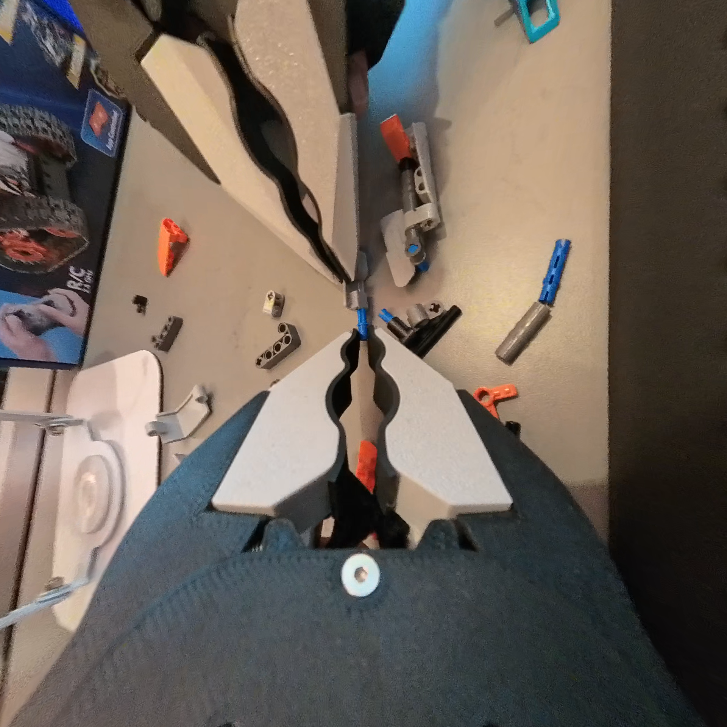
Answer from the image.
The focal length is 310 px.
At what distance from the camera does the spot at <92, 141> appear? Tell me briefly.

The estimated depth of the spot at <92, 141> from the camera is 30.2 cm.

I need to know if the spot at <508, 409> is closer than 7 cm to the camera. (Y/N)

N

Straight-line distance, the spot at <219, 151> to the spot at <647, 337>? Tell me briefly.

distance from the spot at <219, 151> to the spot at <647, 337> is roughly 16.0 cm

